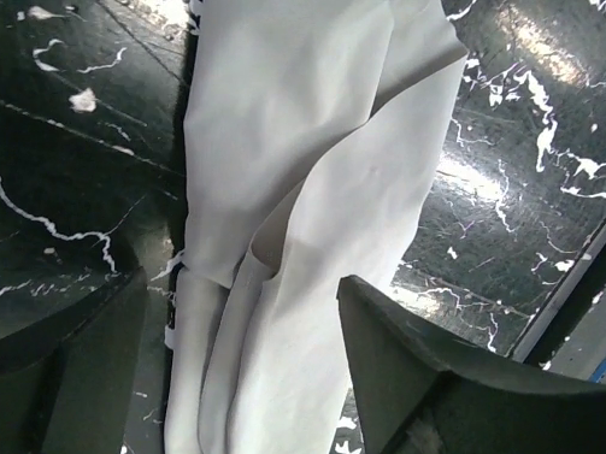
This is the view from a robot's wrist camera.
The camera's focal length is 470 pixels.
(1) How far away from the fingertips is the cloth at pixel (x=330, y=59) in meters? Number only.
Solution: 0.073
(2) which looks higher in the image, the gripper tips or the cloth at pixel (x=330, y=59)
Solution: the cloth at pixel (x=330, y=59)
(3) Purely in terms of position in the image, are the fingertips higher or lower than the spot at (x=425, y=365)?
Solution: higher
